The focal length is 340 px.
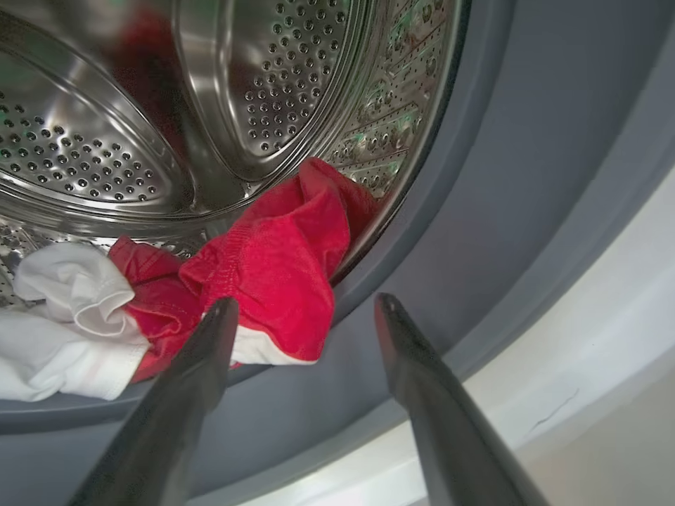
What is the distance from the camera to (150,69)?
333mm

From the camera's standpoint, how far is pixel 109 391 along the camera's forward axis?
6.50 inches

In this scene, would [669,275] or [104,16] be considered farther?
[104,16]

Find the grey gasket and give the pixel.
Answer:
(500, 175)

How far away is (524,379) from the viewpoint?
16.2 cm

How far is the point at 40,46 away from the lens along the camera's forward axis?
11.58 inches

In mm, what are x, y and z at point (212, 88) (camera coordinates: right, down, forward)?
(-132, -174, 360)

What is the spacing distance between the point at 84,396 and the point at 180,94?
0.308m

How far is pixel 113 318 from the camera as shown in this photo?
0.612 feet

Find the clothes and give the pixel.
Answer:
(275, 268)

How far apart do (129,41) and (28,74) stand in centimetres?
9.7

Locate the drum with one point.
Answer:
[43,140]

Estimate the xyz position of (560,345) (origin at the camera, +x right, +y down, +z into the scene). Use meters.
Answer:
(0.098, 0.041, 0.152)

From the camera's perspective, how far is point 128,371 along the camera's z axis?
0.169m

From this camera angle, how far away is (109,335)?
176 millimetres

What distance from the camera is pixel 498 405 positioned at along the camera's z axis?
16.6cm

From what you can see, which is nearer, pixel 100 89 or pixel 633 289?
pixel 633 289

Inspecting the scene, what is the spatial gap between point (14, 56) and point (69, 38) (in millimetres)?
51

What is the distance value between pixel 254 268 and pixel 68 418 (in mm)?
127
